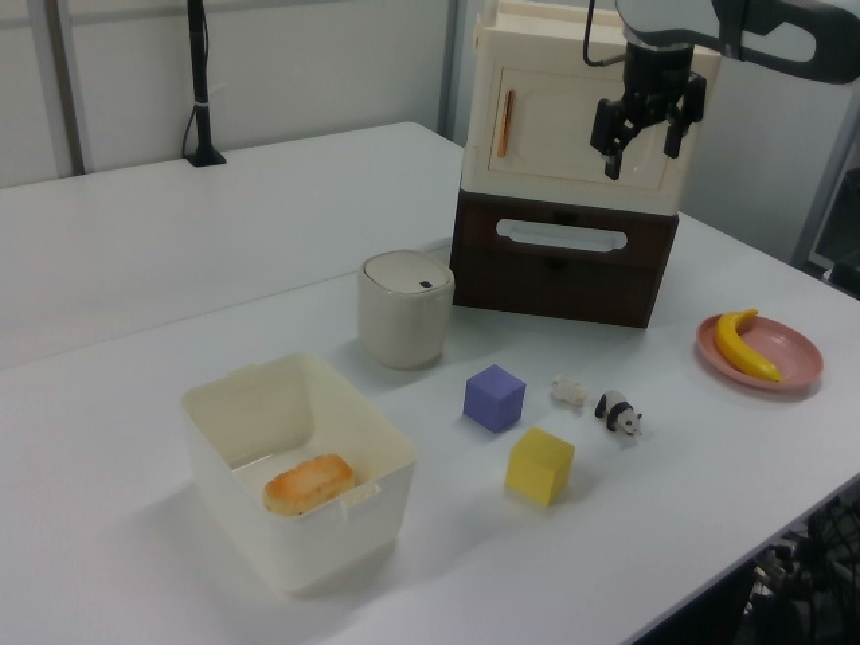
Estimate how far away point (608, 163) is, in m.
1.011
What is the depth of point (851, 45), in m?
0.627
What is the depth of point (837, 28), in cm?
62.9
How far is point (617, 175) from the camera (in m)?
1.017
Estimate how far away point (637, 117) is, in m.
0.972
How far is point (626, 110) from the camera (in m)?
0.963
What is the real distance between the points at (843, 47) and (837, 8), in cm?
3.0
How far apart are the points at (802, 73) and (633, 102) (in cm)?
30.1
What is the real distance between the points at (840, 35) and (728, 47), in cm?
9.8
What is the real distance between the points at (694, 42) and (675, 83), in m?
0.200
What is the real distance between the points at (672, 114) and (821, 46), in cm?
34.8
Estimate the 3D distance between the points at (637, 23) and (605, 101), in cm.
19.3
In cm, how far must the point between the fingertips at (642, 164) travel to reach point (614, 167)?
5.3
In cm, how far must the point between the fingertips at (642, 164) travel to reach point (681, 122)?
6.8
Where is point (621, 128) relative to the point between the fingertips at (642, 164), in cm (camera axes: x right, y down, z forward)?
-4.0, -3.3, -5.6
